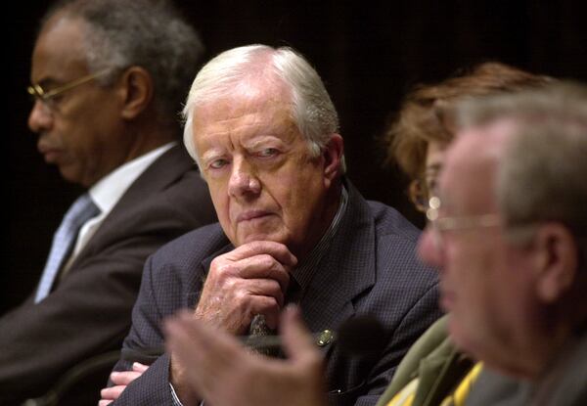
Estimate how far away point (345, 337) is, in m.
2.871
